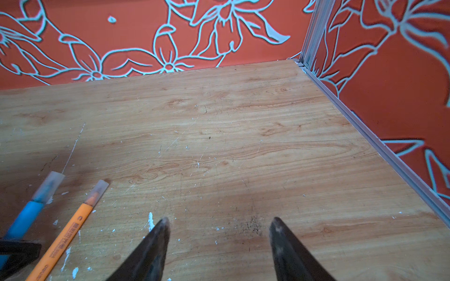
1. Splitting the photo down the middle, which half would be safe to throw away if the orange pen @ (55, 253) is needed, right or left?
Right
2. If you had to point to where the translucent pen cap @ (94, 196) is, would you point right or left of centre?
Left
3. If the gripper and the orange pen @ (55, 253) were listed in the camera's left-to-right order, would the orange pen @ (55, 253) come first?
Yes
